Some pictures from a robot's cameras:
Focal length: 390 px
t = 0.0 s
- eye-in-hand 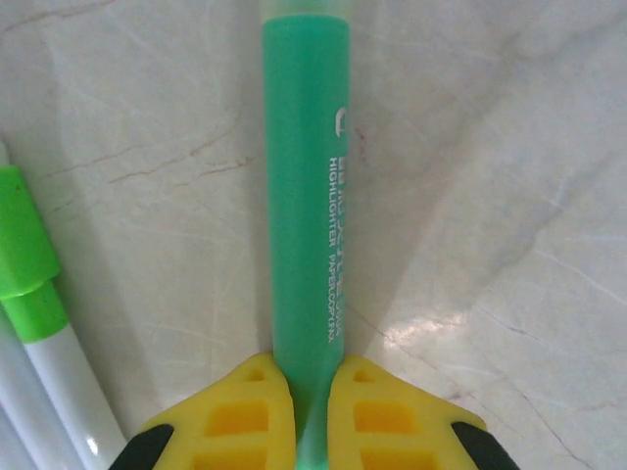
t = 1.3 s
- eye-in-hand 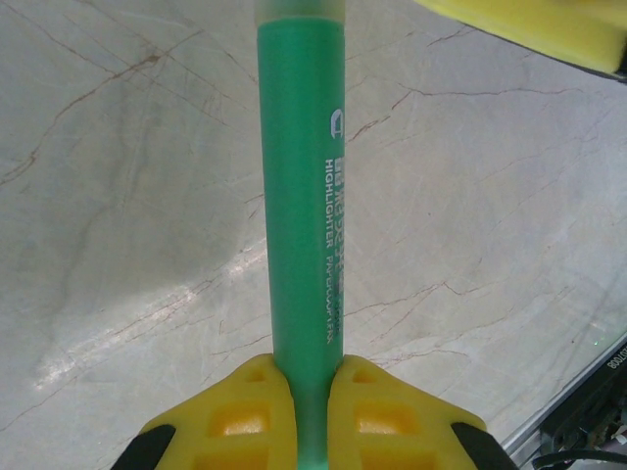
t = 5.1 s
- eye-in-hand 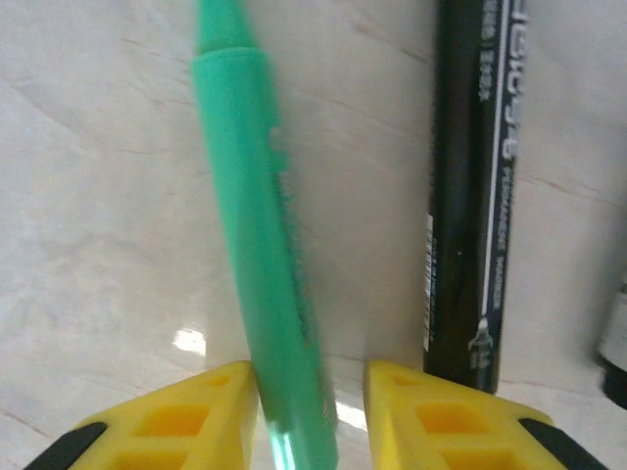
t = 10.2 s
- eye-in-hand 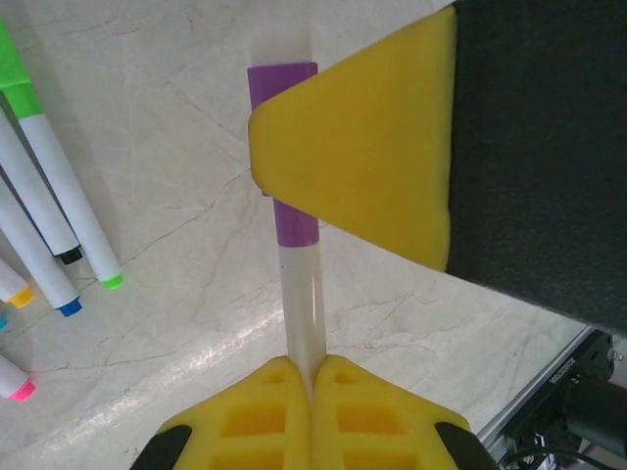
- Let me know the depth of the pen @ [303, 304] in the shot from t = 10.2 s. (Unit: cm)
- 8.2 cm
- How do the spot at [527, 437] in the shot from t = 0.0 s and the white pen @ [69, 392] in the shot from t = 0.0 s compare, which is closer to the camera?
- The white pen @ [69, 392] in the shot from t = 0.0 s
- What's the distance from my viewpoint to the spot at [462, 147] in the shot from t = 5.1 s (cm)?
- 6.9 cm
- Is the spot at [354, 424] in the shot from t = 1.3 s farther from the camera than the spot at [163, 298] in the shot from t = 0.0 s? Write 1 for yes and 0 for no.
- 0
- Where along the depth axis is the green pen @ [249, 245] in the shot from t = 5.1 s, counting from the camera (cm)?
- 7.7 cm
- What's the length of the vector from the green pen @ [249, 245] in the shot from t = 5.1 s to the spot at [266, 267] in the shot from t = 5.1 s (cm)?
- 0.5 cm
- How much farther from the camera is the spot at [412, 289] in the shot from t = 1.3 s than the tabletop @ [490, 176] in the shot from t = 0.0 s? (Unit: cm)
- 8.0 cm
